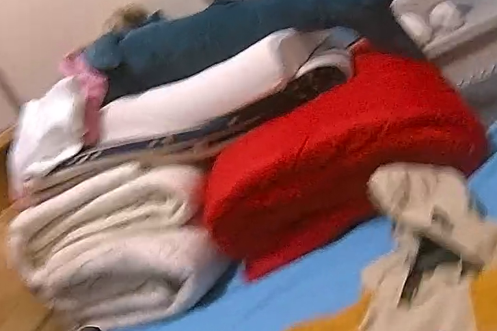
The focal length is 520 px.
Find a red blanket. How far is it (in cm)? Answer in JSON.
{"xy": [288, 186], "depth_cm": 97.6}
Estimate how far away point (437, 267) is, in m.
0.697
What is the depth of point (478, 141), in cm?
90.4
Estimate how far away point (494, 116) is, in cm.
107.1
